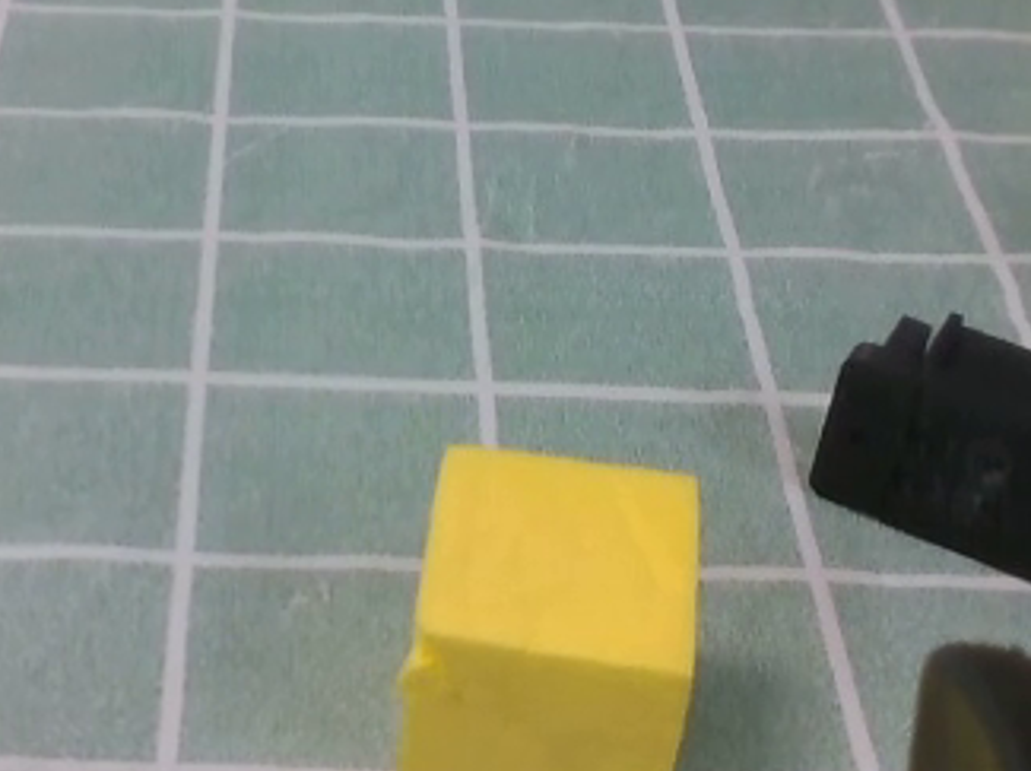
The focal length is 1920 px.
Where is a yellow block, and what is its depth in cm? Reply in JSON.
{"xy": [559, 642], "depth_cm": 23.7}
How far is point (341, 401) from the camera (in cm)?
32.1
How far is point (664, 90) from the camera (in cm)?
39.7
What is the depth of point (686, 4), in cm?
42.3
